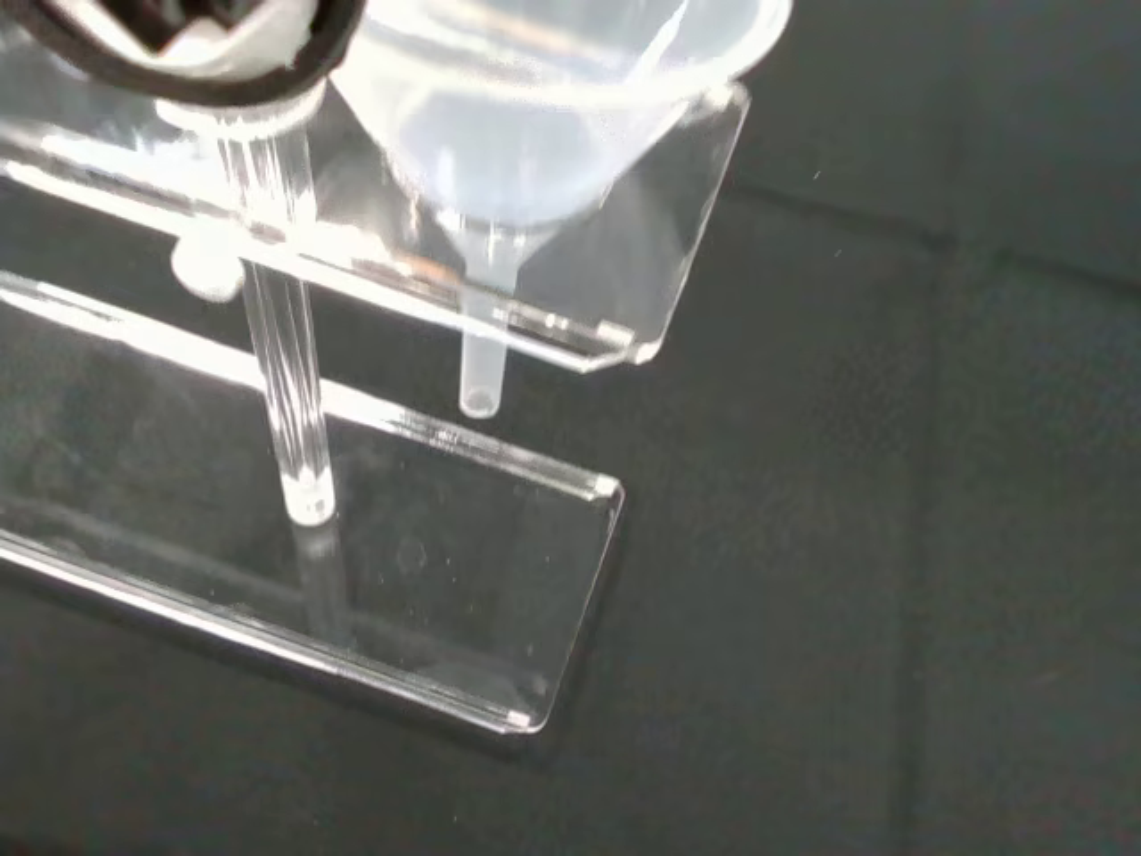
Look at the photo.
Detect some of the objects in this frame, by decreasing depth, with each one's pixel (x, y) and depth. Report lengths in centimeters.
1. clear acrylic rack: [261, 502]; 37.3 cm
2. clear glass tube: [271, 177]; 20.4 cm

